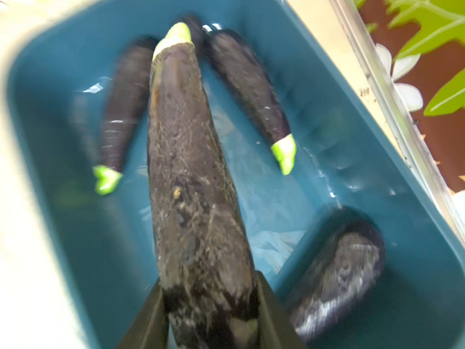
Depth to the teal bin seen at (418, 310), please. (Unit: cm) Roughly 14.1 cm
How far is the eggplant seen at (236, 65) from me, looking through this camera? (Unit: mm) Roughly 203 mm
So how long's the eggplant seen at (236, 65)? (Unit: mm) Roughly 150 mm
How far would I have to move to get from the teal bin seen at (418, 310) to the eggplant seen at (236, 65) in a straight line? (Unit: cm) Roughly 23.7 cm
